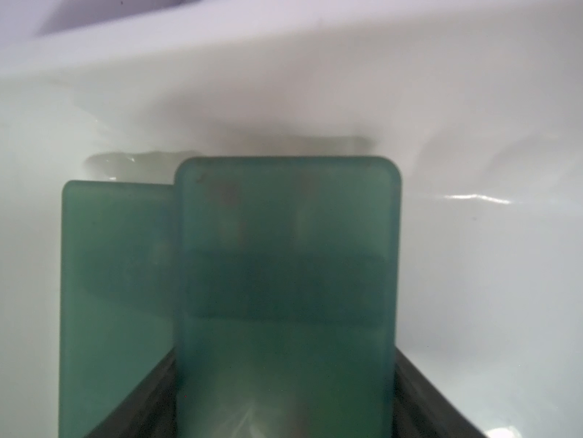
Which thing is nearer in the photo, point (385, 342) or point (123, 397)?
point (385, 342)

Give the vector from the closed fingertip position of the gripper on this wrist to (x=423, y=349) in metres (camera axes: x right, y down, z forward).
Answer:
(0.056, -0.002, 0.003)

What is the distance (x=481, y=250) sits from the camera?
91 mm

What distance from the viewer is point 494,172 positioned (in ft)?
0.285

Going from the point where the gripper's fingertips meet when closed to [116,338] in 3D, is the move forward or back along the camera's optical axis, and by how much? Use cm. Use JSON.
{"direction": "forward", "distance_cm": 1.8}

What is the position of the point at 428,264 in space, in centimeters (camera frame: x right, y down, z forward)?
(5.2, 1.6, 9.6)

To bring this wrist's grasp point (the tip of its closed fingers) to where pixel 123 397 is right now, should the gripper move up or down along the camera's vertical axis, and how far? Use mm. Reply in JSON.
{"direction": "down", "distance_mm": 24}

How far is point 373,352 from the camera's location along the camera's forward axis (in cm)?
8.3

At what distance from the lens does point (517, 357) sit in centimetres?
9.2

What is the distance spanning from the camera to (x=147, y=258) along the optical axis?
0.346 ft

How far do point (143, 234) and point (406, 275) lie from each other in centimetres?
11.2

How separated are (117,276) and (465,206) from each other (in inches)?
5.87

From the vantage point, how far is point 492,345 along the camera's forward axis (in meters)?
0.093

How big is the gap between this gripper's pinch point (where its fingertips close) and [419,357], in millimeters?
55

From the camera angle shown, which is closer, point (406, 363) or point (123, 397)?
point (406, 363)

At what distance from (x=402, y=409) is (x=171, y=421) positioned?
7.3 cm

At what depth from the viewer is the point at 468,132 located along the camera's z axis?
0.085 m

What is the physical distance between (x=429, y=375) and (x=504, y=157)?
0.079m

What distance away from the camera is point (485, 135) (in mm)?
85

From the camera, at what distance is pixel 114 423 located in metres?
0.059

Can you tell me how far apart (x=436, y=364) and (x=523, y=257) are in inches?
1.87

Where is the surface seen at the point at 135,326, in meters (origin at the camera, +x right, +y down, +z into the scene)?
(-0.073, 0.047, 0.111)

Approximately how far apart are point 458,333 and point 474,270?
2.3cm

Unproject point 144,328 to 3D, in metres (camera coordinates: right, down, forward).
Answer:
(-0.067, 0.046, 0.109)
